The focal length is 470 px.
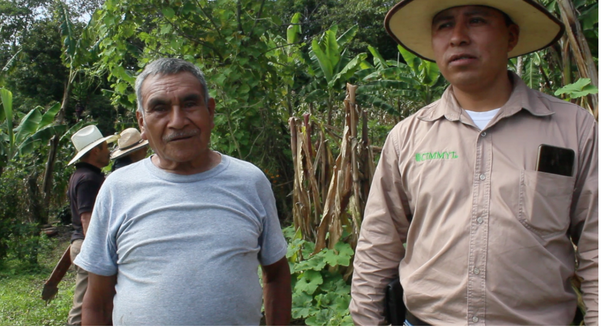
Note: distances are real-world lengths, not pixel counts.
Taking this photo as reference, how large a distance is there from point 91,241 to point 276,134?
4.05m

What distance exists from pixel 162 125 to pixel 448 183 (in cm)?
99

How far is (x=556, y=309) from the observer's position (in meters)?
1.49

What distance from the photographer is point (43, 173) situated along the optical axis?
1007 centimetres

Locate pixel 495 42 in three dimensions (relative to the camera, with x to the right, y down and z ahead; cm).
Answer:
(68, -43, 165)

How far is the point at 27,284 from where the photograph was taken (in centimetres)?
617

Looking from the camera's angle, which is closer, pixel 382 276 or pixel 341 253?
pixel 382 276

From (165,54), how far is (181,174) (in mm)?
3757

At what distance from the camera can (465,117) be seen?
5.41 feet

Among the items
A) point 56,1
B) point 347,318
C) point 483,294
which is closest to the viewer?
point 483,294

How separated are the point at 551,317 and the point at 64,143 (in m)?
10.3

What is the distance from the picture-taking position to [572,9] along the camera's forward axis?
8.76 feet

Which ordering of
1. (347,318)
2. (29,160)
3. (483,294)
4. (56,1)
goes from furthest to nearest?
(56,1) > (29,160) > (347,318) > (483,294)

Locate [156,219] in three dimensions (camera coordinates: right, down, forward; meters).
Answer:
(-0.47, 0.17, 1.52)

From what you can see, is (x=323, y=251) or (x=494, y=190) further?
(x=323, y=251)

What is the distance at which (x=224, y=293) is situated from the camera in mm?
1518

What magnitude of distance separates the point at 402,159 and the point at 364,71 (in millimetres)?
5382

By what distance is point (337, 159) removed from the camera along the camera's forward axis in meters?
3.27

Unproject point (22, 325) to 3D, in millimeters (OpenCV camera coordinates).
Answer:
(-2709, 1549, 4555)

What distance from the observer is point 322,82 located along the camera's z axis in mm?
6711

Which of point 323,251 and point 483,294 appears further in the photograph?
point 323,251

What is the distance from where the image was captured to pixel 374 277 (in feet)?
5.72

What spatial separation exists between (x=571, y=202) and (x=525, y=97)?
0.38 meters
